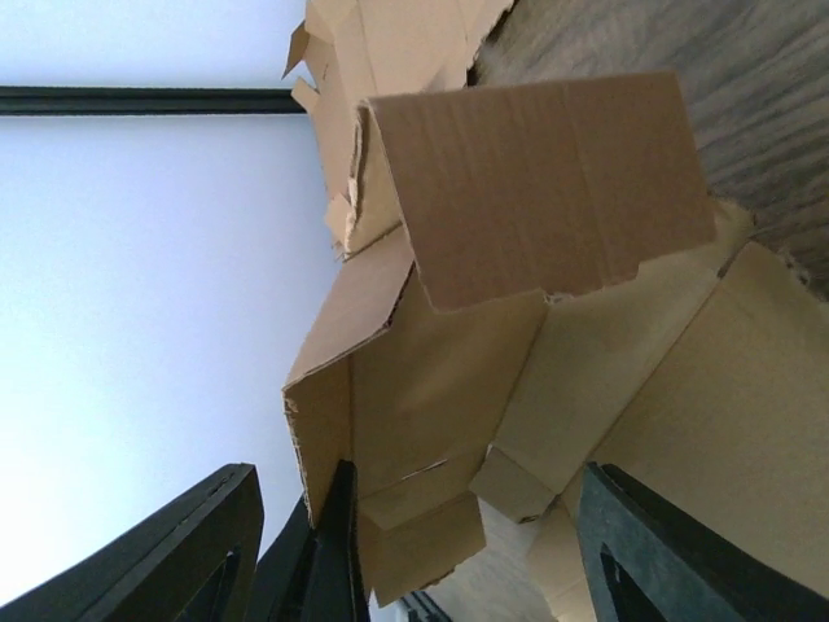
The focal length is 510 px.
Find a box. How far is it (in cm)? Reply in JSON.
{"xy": [522, 214], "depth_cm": 11.0}
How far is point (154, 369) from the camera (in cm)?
71.2
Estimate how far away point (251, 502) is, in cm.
9.0
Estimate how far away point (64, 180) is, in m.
0.72
